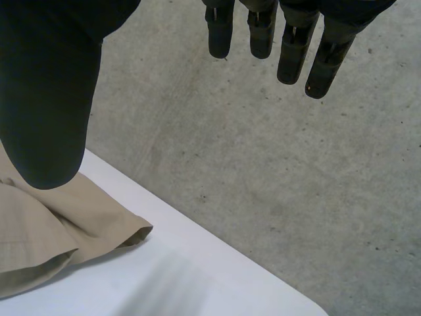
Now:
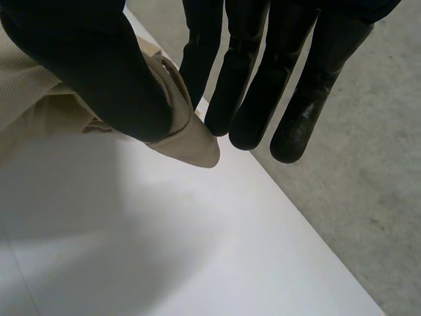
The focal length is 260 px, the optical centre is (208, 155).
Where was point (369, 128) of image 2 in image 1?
[247, 161]
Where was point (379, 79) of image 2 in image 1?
[242, 124]
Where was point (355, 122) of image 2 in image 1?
[236, 158]
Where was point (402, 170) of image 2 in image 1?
[277, 186]
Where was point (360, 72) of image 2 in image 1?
[227, 121]
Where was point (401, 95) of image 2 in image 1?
[259, 132]
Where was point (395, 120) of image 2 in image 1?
[261, 151]
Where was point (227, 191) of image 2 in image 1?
[149, 259]
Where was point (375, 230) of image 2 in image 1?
[276, 234]
